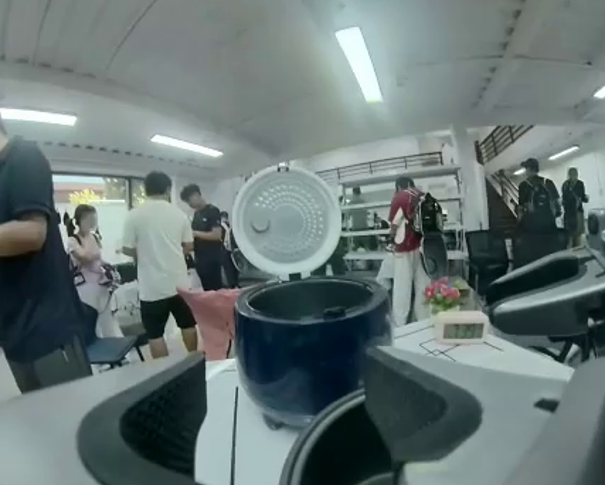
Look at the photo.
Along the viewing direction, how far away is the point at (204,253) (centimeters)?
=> 222 centimeters
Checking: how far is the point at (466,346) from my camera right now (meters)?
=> 0.45 meters
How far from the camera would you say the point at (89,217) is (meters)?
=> 1.35 meters
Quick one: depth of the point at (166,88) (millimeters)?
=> 1796 millimeters
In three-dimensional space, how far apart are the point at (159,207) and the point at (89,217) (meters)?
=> 0.85 meters
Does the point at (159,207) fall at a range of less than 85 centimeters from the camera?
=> no
